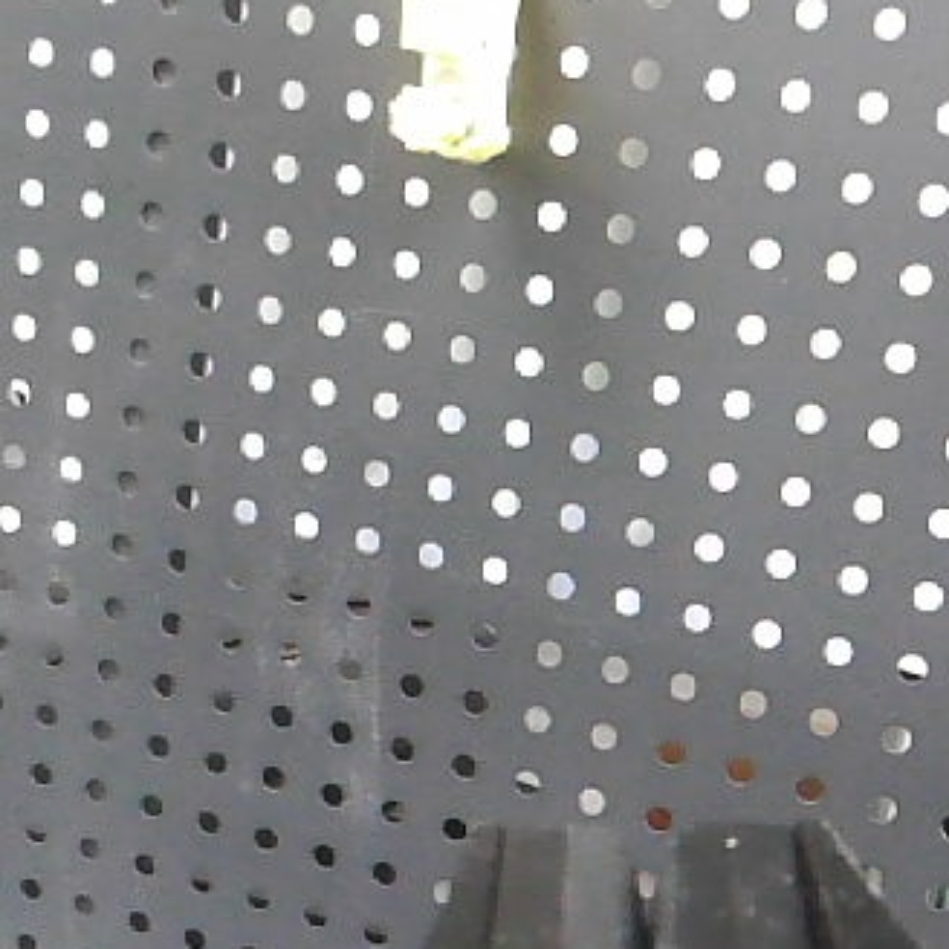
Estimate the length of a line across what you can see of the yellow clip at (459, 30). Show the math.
Actual size ≈ 2.5 cm
Edge pixels: (400, 24), (515, 36)
Apparent size = √((515 - 400)² + (36 - 24)²) = 116 px
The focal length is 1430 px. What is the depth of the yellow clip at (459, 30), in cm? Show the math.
Depth = focal length × actual size / apparent size = 1430 × 2.5 / 116 = 30.8 cm
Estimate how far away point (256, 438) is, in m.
0.347
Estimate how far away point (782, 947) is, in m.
0.094
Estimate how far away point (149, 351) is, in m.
0.351
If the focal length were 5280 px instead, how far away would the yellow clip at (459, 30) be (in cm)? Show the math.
Depth = focal length × actual size / apparent size = 5280 × 2.5 / 116 = 113.8 cm
